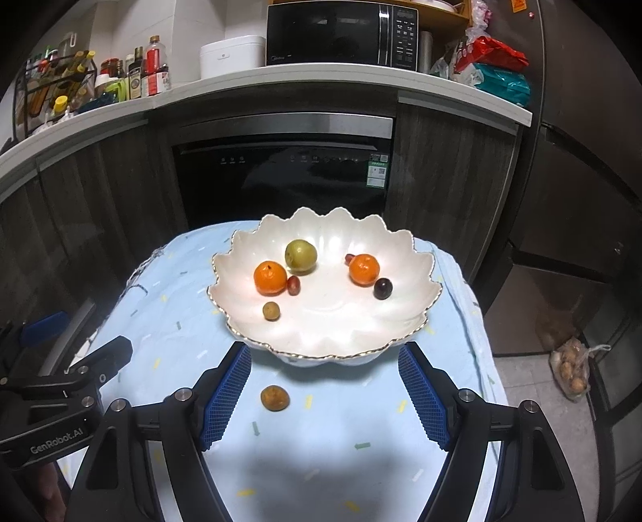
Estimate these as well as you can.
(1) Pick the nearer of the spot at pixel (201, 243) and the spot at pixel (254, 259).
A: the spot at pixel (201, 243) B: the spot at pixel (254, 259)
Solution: B: the spot at pixel (254, 259)
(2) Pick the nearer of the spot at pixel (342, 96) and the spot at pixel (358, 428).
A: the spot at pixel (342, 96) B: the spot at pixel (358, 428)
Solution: B: the spot at pixel (358, 428)
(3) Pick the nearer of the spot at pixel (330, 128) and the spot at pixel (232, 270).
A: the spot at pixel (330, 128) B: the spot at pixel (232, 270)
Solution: B: the spot at pixel (232, 270)
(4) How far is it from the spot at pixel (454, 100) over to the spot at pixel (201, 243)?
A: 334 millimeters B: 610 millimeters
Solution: B: 610 millimeters
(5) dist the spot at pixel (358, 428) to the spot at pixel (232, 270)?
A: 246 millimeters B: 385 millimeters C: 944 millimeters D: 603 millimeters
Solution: A: 246 millimeters
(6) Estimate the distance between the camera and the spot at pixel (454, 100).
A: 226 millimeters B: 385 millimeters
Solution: B: 385 millimeters
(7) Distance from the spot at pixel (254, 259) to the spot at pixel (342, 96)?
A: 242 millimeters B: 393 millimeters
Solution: B: 393 millimeters
